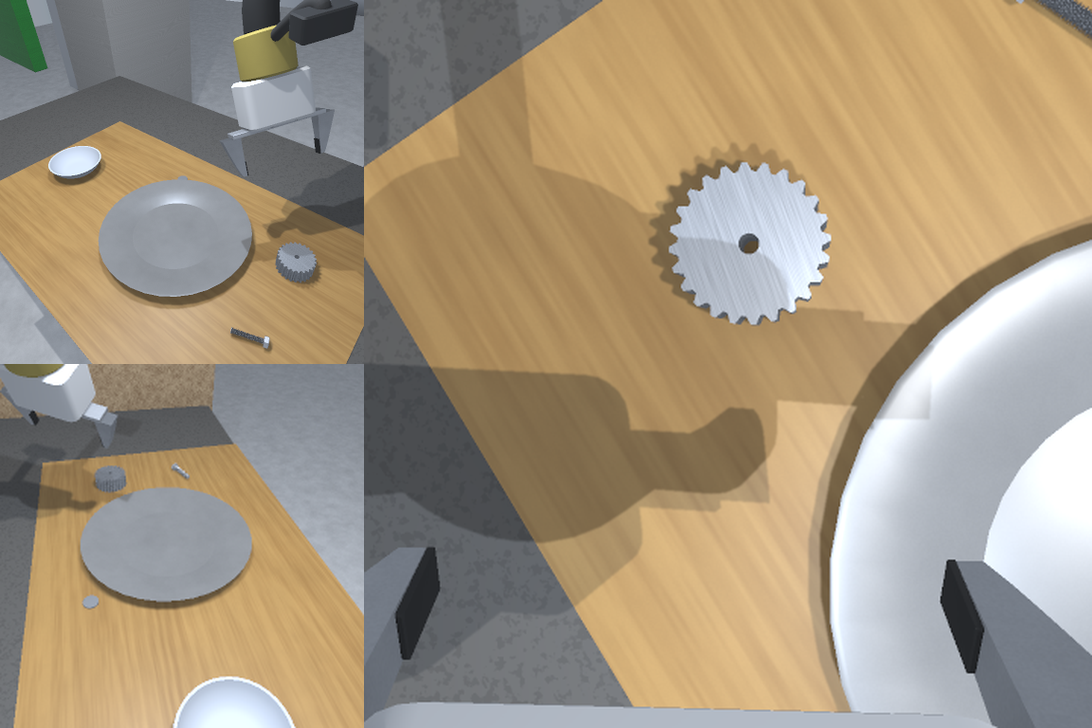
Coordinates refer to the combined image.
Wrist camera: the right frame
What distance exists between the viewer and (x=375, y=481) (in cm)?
33.1

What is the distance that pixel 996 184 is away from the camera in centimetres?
30.5

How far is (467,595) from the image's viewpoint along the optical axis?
32.9 centimetres

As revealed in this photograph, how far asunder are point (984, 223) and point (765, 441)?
0.355 ft

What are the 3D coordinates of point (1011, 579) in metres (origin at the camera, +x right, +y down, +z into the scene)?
(0.097, 0.075, 0.305)

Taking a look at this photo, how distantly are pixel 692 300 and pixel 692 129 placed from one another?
61 millimetres

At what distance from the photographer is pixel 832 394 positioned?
12.31 inches

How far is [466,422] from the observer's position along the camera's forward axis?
1.067 feet

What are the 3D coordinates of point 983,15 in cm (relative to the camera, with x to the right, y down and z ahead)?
(8.8, -12.0, 30.4)

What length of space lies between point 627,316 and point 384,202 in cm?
10.3

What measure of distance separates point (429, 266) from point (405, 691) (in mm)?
164

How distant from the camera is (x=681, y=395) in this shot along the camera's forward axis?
31.8cm

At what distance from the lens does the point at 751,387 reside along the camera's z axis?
0.315 meters

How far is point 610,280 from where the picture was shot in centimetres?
31.9
